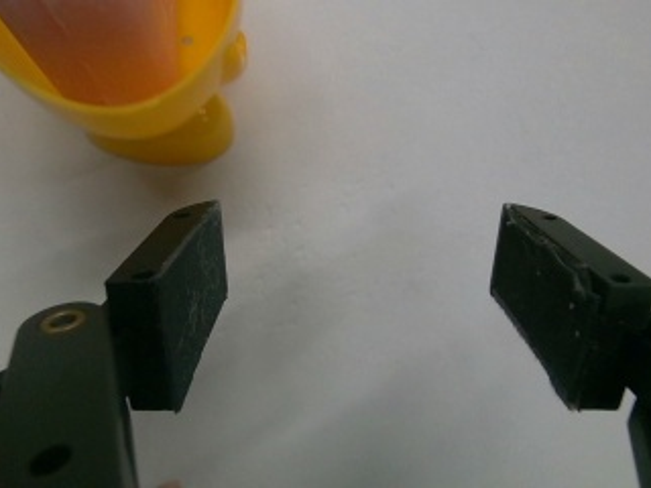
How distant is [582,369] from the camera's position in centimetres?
7.6

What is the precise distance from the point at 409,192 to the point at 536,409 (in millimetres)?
83

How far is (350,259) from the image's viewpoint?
0.147 meters

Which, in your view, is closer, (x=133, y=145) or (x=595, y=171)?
(x=133, y=145)

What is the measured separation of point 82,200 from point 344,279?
88 mm

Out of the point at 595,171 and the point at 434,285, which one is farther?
the point at 595,171

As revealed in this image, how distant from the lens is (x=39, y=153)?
0.146 m

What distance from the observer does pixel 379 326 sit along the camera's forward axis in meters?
0.139

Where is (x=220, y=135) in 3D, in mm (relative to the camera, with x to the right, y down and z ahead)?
(-36, -37, 152)

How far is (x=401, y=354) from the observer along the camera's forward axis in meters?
0.136

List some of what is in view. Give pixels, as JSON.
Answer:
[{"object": "shell", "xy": [123, 70]}]

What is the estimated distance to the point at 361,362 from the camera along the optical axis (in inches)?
5.25

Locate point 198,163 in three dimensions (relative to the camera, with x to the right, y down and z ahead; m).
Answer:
(-0.044, -0.028, 0.153)

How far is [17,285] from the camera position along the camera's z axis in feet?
0.422

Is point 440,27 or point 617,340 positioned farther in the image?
point 440,27

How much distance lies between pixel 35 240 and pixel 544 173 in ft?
0.599

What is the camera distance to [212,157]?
153 millimetres

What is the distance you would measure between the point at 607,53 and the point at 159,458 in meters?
0.256
